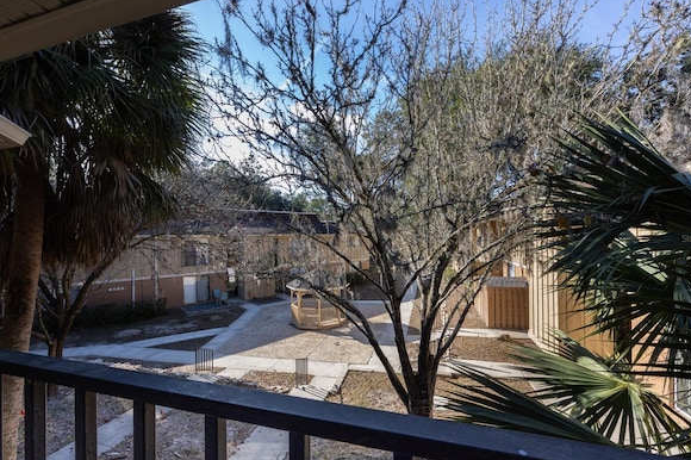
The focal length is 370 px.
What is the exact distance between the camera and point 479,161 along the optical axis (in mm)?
4131

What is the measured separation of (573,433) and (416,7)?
4.12 meters

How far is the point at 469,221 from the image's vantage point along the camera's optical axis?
374 centimetres

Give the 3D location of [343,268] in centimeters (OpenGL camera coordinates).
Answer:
(-4, -76, -714)

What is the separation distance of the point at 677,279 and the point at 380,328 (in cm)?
1020

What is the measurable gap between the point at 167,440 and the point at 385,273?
4.17 metres

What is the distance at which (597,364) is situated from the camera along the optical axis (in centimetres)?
318

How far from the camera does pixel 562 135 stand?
392 cm

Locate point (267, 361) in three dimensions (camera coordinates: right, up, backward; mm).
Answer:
(-1920, -3238, -8953)

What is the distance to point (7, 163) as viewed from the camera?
10.6ft

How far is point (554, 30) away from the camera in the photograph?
3.99 meters

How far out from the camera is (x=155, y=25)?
399 cm

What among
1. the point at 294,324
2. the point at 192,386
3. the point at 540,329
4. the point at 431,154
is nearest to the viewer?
the point at 192,386

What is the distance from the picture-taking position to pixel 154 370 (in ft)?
26.9

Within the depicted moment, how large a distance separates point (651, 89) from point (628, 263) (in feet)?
8.07

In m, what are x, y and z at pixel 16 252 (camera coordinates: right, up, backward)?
(-3.14, -0.21, -3.48)

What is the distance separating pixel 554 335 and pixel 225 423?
4.05 meters

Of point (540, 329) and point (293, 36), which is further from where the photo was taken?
point (540, 329)

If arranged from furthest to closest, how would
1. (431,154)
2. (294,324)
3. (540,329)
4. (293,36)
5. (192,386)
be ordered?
(294,324) > (540,329) > (431,154) > (293,36) > (192,386)

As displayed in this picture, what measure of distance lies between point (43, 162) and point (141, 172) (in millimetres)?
991

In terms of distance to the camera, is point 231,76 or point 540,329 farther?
point 540,329

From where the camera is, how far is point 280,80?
384 cm

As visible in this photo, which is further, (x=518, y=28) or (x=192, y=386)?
(x=518, y=28)
